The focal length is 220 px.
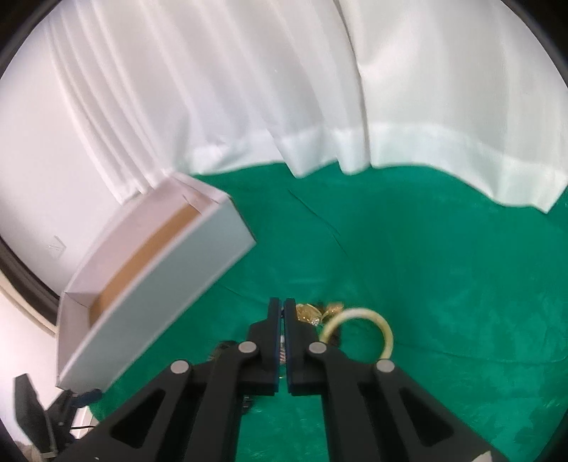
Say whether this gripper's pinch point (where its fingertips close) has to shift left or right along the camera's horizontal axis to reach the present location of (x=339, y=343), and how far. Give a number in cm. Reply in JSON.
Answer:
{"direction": "right", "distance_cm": 5.7}

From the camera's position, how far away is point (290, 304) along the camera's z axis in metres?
0.11

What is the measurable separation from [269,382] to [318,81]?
1.361 feet

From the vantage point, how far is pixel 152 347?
27.1 cm

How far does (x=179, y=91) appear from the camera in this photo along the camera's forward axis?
442 mm

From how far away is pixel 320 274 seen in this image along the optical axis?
0.894 ft

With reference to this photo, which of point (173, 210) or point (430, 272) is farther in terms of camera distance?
point (173, 210)

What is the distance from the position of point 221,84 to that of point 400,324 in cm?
56.4

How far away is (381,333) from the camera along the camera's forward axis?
0.20m

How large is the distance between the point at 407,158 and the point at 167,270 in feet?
1.47

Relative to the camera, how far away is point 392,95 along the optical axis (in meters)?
0.27

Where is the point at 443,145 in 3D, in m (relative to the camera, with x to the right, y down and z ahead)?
(0.288, -0.180, 0.283)

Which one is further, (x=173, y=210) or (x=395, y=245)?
(x=173, y=210)

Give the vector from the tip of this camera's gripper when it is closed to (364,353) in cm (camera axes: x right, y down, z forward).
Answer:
(8.1, 7.3, 6.1)

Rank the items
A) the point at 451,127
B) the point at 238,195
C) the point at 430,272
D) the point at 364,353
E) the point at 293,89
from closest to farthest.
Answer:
the point at 364,353 < the point at 430,272 < the point at 451,127 < the point at 293,89 < the point at 238,195

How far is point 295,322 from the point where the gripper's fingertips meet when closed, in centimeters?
3.1

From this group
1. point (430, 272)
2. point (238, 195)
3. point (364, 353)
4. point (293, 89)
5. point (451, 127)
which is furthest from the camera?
point (238, 195)

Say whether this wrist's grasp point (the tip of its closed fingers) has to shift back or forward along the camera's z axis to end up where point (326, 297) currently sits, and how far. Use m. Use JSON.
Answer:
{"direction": "forward", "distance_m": 0.120}

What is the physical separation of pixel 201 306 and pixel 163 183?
0.34 m

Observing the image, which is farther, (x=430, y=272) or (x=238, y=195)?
(x=238, y=195)

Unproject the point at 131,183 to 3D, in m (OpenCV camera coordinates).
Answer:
(-0.733, -0.300, 0.841)

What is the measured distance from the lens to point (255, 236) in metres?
0.36

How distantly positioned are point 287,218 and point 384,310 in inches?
8.65

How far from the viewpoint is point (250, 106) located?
42.3cm

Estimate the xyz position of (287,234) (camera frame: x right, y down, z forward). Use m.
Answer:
(0.006, -0.017, 0.341)

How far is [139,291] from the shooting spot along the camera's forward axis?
0.24 metres

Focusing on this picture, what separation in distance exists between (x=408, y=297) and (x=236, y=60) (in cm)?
51.5
